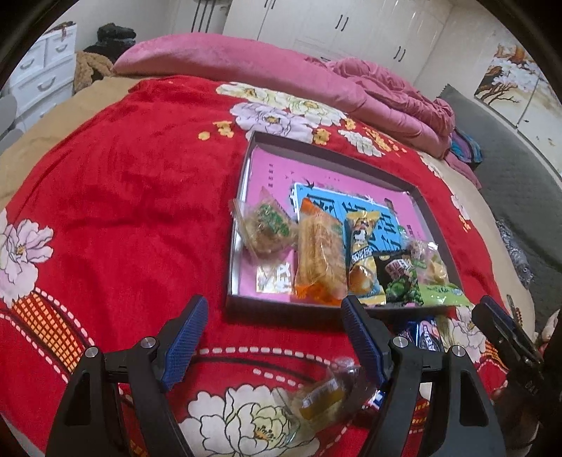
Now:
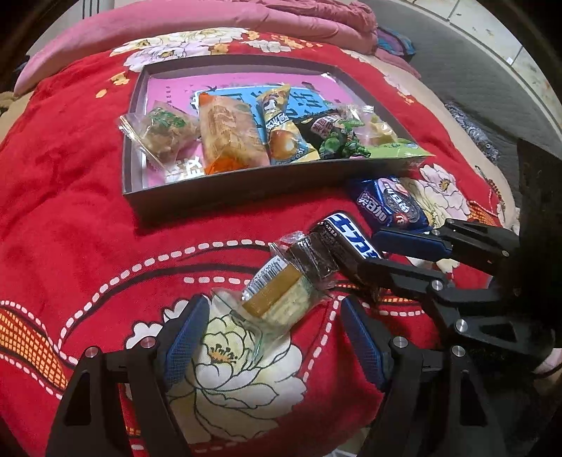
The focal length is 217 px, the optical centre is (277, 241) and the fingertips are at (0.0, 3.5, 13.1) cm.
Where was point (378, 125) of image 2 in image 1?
[436, 266]
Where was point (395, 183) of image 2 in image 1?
[432, 326]
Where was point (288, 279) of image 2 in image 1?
[335, 397]
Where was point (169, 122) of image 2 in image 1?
[277, 228]
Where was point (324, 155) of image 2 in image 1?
[388, 297]
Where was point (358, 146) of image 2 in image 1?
[416, 293]
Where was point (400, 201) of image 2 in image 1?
[431, 344]
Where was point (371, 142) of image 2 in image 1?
[425, 280]
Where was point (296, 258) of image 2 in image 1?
[342, 380]
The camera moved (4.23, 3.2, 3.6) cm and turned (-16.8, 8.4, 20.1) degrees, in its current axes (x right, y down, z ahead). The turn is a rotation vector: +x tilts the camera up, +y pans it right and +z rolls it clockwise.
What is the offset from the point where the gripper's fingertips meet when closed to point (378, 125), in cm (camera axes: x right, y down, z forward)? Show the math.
Same point in image 1: (436, 266)
Lens distortion: too large to triangulate
Estimated depth ≈ 20.8 cm
Right of the camera ≈ 11.8 cm
Down from the camera ≈ -13.5 cm
From the fingertips = (right, down, depth) − fingertips = (11.8, -13.5, 20.8) − (0.0, 3.5, 13.1) = (11.8, -17.0, 7.7) cm
Between the fingers? no
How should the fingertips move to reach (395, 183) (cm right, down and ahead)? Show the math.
Same point in image 1: (432, 326)
Lens distortion: too large to triangulate
Estimated depth ≈ 18.2 cm
Right of the camera ≈ 11.4 cm
Down from the camera ≈ -5.6 cm
From the fingertips = (right, down, depth) − fingertips = (11.4, -5.6, 18.2) − (0.0, 3.5, 13.1) = (11.4, -9.1, 5.1) cm
Between the fingers? no
